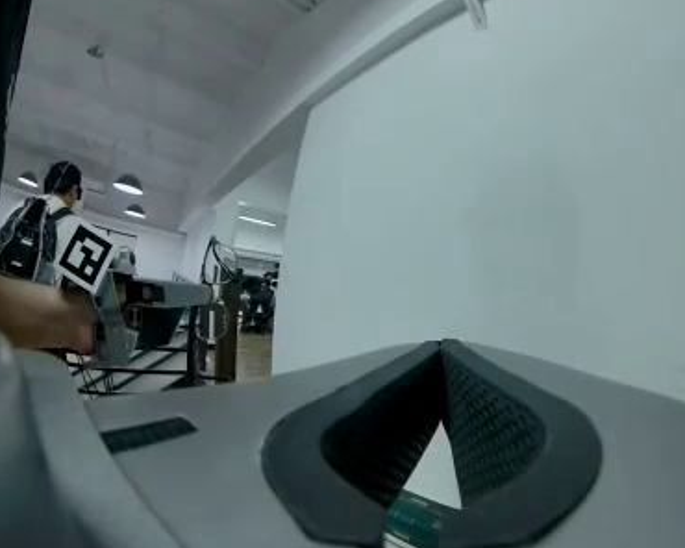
Checking: how far is the surface at column 458, row 176 from my camera right now? Reply in plain English.
=> The camera is 59.1 cm from the surface at column 458, row 176.
what is distance of the surface at column 582, row 282 to the camera
Reply in plain English.
=> Roughly 36.1 cm from the viewpoint.
If I'm looking through this camera, how far away is the surface at column 365, row 19? Reply in plain English.
=> Depth: 106.1 cm.
Could you work out the distance between the surface at column 250, row 50 and the surface at column 526, row 239? Reply in plain English.
=> Approximately 378.2 cm.
